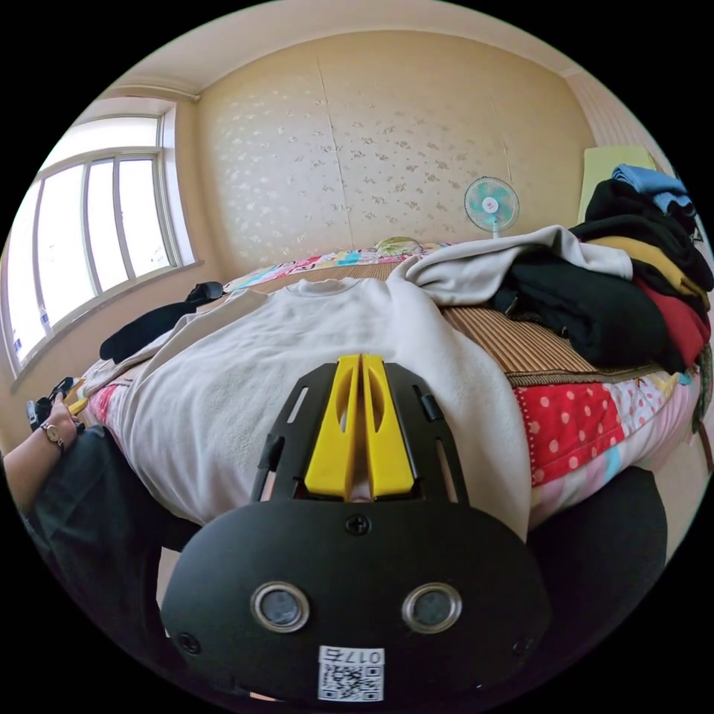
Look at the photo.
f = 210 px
Q1. Say which is nearer to the lens: point 399,227 or point 293,473. Tell me briefly.
A1. Going with point 293,473.

Q2. Which is nearer to us in this shot, point 401,394 or point 532,287? Answer in a sentence.
A2. It looks like point 401,394 is nearer.

Q3. the depth at point 185,279? A rough figure will do. Tell me briefly.
A3. 1.3 metres.

Q4. How much distance separates the camera from point 231,253? A rough figure will do. Answer in a sentence.
A4. I'd say 1.6 metres.

Q5. Find out if point 257,233 is farther than 2.9 metres from the camera
Answer yes or no.
A5. no

